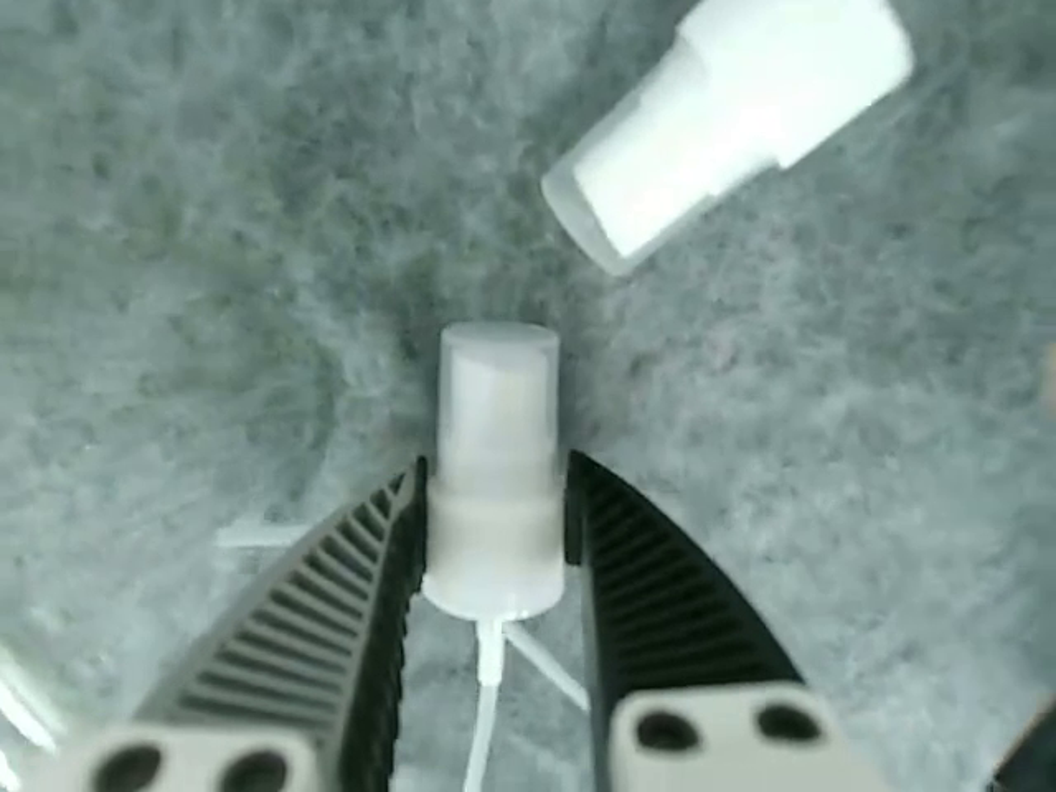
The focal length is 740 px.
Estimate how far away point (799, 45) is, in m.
0.088
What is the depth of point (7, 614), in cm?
14.7
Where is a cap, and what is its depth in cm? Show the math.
Position in the image: (761, 78)
Edges: (674, 45), (765, 169)
Size in the image = √((765 - 674)² + (169 - 45)²) = 154 px
Actual size ≈ 2.0 cm
Depth = focal length · actual size / size in the image = 740 · 2.0 / 154 = 9.6 cm
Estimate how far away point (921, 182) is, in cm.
10.4
